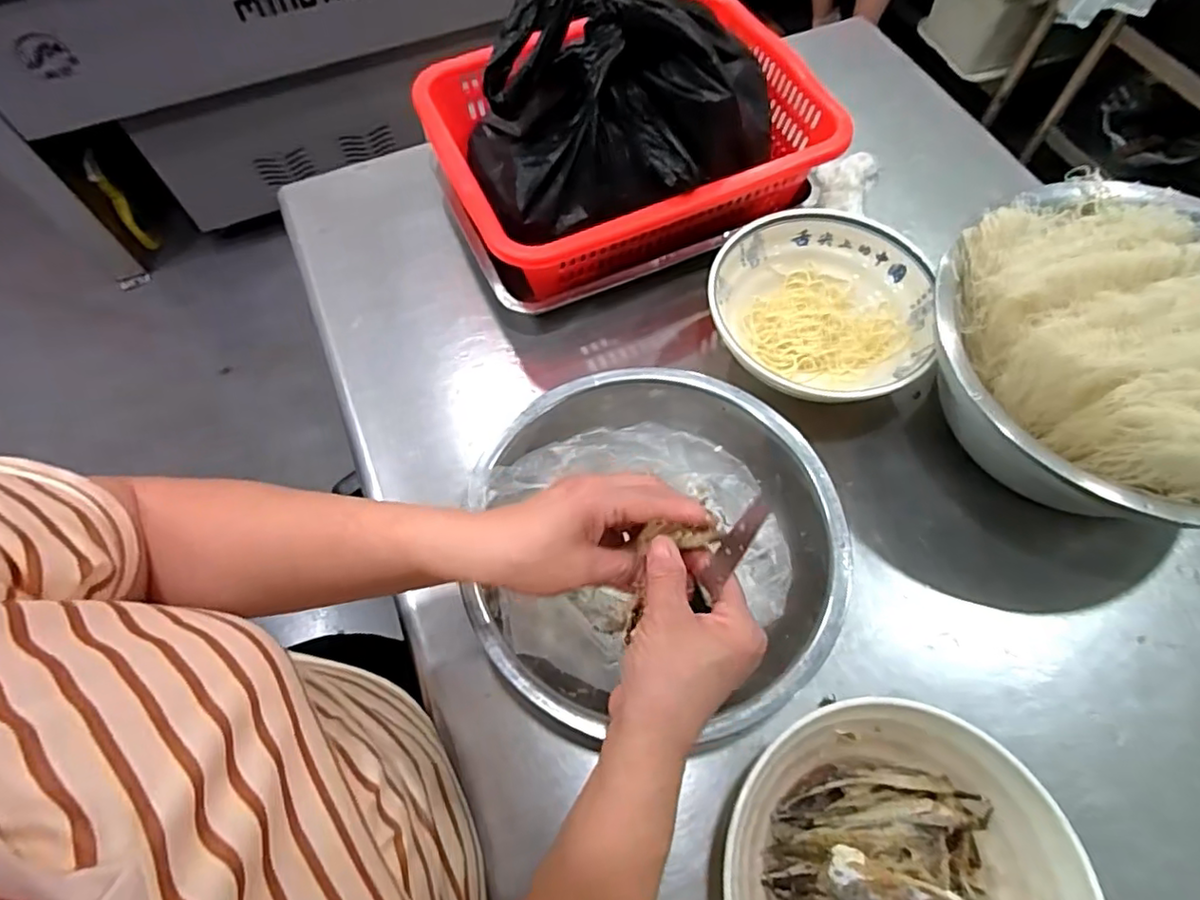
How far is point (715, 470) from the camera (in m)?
0.475
